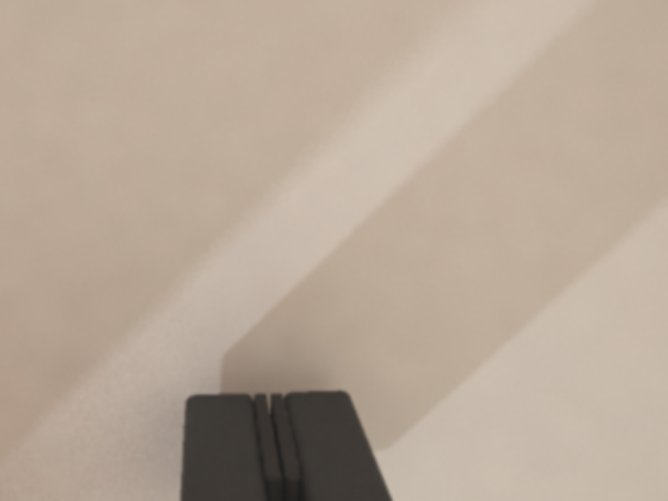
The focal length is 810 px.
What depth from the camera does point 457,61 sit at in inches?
5.71

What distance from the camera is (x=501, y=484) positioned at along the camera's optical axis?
16.4 cm

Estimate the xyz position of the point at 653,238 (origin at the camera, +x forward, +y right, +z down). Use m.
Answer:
(0.161, 0.059, -0.003)

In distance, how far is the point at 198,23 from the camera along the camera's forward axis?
0.437 feet

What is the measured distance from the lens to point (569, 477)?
168 mm

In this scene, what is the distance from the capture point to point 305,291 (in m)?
0.147

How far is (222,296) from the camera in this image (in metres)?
0.144

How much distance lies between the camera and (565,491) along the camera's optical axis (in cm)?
16.8

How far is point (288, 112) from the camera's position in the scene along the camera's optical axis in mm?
140

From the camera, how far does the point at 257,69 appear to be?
0.450ft
